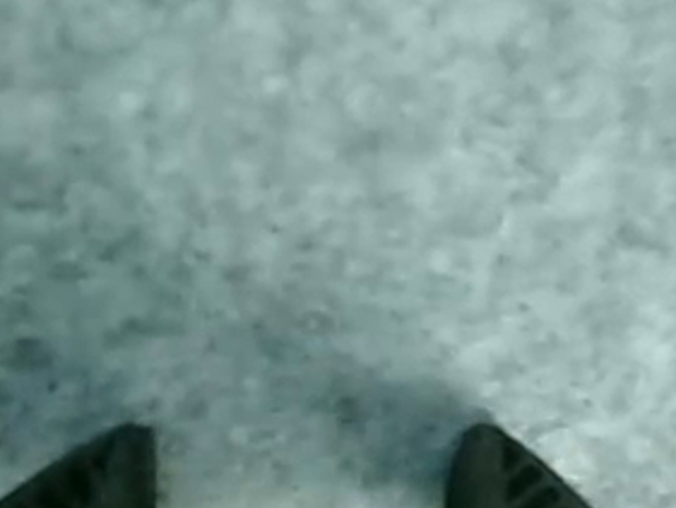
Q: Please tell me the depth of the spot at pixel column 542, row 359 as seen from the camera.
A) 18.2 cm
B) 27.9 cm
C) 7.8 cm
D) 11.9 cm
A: D
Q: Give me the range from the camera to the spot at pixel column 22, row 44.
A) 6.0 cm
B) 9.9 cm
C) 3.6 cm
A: B
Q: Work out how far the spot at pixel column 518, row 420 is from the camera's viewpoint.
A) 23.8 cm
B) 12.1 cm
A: B
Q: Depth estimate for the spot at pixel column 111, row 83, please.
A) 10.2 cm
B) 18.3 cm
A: A
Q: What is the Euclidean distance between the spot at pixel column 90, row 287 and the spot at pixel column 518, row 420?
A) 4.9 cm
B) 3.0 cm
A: A
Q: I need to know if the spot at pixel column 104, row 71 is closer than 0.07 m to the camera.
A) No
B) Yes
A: A
